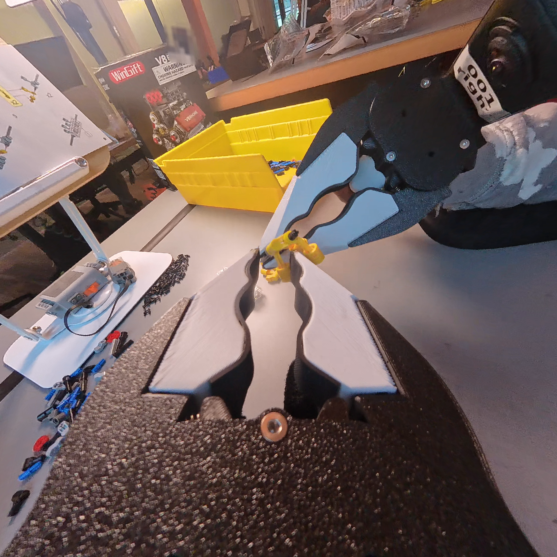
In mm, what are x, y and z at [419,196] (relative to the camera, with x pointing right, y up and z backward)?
(94, 55, -156)

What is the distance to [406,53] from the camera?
420mm

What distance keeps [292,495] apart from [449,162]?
0.19 meters

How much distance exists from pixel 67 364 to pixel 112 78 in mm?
523

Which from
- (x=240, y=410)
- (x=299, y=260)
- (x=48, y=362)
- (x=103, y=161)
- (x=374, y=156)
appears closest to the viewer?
(x=299, y=260)

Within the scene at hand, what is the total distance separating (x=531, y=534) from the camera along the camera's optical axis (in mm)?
118

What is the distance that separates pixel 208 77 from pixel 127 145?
1090 millimetres

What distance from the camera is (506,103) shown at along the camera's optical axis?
0.360ft

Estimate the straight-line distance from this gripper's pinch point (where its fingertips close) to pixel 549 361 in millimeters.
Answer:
204

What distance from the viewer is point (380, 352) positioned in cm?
7.4

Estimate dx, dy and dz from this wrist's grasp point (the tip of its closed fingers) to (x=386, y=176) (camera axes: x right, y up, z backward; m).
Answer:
(0.077, 0.058, -0.014)

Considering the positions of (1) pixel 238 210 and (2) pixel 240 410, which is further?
(1) pixel 238 210

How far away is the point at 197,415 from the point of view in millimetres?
63

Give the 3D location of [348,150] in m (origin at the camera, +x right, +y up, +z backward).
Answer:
(0.046, 0.085, -0.154)

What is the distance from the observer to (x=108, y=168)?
5.428 ft

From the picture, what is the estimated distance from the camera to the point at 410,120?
14.5cm

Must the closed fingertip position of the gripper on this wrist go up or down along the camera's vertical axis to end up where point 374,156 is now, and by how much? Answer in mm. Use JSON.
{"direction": "up", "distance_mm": 71}

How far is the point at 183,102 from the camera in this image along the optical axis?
54.1 centimetres

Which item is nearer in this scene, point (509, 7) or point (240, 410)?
point (509, 7)

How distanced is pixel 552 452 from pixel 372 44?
66.6cm

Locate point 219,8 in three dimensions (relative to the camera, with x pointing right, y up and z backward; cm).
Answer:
(-94.6, 432.2, -374.6)

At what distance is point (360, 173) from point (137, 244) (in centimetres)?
44.8

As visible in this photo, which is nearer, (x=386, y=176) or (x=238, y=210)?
(x=386, y=176)

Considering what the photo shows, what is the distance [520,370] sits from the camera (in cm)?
16.5

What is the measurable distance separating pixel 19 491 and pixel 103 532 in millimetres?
278

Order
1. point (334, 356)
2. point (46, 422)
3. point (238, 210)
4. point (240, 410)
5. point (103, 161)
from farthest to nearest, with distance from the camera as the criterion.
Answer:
1. point (238, 210)
2. point (103, 161)
3. point (46, 422)
4. point (240, 410)
5. point (334, 356)

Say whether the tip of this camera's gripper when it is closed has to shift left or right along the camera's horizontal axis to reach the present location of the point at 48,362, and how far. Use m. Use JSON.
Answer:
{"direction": "left", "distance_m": 0.288}
